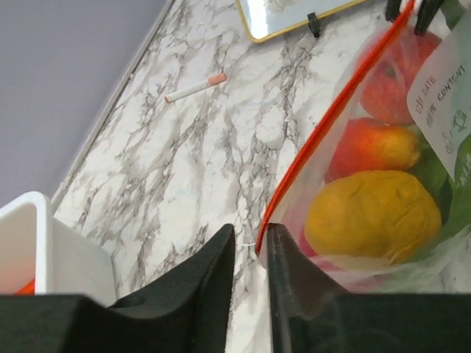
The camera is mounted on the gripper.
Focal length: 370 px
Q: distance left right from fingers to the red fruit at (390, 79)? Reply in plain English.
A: For the red fruit at (390, 79): 75mm to the right.
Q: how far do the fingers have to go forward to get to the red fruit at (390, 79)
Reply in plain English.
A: 95mm ahead.
